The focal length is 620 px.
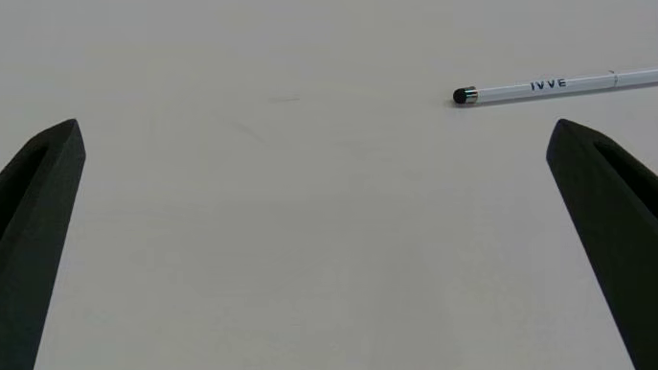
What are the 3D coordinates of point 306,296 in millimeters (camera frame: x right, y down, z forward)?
(-9, 42, 235)

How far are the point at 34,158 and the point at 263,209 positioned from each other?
0.552ft

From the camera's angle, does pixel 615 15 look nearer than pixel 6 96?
No

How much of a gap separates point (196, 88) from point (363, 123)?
0.092m

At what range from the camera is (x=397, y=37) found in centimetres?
38.2

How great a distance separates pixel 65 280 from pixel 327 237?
0.344 ft

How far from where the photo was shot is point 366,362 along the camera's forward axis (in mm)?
216

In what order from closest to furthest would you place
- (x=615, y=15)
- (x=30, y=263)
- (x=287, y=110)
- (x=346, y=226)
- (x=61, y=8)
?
(x=30, y=263)
(x=346, y=226)
(x=287, y=110)
(x=61, y=8)
(x=615, y=15)

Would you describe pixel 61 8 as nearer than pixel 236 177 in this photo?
No

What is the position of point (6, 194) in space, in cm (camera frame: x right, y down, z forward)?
(-5.0, 0.1, 9.2)

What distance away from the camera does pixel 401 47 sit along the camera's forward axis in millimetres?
374

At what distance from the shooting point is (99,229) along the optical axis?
25.1 centimetres

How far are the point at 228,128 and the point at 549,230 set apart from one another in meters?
0.155

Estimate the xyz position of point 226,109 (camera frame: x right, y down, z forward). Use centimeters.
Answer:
(-5.4, -3.9, 31.8)

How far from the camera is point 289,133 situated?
306 millimetres

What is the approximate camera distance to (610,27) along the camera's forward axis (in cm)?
40.6

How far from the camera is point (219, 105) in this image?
321mm

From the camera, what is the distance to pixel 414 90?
342 millimetres

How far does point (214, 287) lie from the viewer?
0.235 m

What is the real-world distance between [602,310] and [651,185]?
0.154 m

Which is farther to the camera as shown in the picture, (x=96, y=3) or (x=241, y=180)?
(x=96, y=3)

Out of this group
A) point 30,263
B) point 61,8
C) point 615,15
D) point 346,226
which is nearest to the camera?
point 30,263

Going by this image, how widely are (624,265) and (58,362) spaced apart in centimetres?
18.2
